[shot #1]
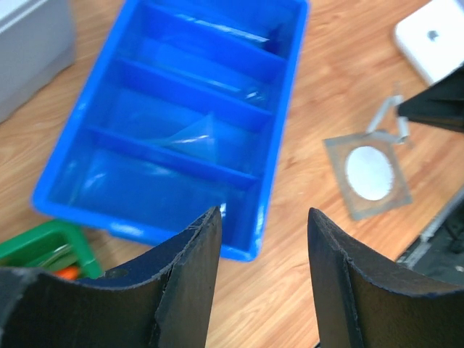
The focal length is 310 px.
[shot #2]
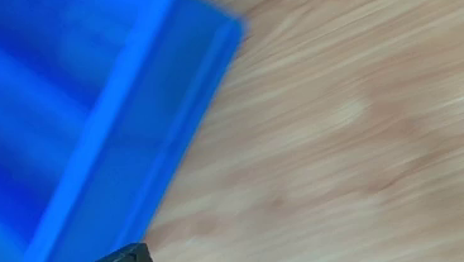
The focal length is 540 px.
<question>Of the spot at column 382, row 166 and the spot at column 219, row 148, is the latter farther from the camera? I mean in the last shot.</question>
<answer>Yes</answer>
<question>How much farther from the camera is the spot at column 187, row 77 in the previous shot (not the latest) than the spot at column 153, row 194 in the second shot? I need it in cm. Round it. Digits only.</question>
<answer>8</answer>
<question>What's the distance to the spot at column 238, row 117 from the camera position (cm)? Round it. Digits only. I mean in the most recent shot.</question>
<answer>33</answer>
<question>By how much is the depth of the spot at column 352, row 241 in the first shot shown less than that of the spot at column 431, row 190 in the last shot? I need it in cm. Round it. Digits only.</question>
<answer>18</answer>
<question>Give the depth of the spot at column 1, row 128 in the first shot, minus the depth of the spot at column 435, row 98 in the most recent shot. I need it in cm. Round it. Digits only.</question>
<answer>8</answer>
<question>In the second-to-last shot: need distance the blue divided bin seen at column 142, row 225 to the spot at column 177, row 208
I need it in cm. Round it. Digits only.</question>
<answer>9</answer>
